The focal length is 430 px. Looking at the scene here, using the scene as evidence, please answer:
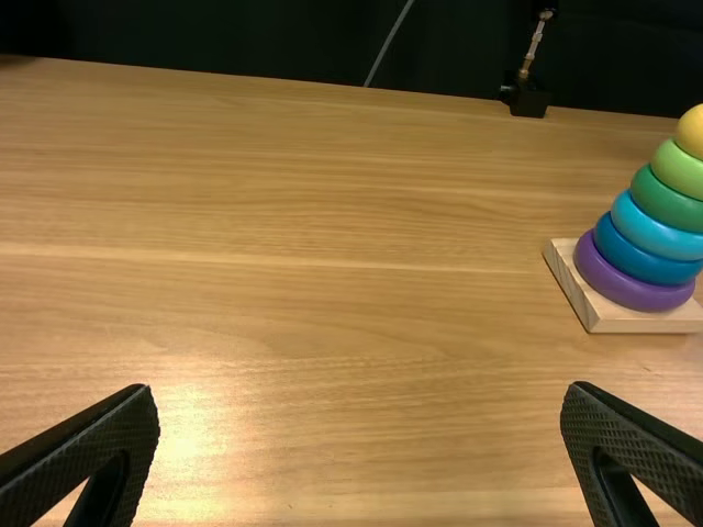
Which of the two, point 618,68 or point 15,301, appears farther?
point 618,68

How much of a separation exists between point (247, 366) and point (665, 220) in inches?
10.14

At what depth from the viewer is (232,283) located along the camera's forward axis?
0.288 meters

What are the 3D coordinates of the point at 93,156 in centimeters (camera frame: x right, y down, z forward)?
(-23.4, -9.4, 38.2)

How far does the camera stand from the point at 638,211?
0.265 metres

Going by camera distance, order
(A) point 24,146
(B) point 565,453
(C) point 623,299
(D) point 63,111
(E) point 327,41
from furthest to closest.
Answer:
(E) point 327,41, (D) point 63,111, (A) point 24,146, (C) point 623,299, (B) point 565,453

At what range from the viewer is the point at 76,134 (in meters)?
0.407

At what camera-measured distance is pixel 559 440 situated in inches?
9.02

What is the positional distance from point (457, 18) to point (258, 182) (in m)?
0.424

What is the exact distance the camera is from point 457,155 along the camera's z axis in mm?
462

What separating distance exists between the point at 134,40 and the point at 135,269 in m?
0.398

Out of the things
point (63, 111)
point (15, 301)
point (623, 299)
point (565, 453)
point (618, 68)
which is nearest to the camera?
point (565, 453)

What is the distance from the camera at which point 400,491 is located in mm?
201

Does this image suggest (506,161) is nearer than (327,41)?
Yes

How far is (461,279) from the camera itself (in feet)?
1.038

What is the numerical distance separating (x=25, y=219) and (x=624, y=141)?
64.4 cm

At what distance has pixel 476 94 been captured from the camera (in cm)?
67.4

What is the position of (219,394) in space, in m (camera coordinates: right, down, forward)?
(-0.072, 0.071, 0.227)

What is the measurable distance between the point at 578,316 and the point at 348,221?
185mm

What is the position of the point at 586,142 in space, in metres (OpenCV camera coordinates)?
(0.286, -0.148, 0.529)

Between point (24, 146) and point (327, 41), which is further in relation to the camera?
point (327, 41)

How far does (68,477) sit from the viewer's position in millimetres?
60

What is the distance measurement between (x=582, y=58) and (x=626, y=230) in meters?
0.543
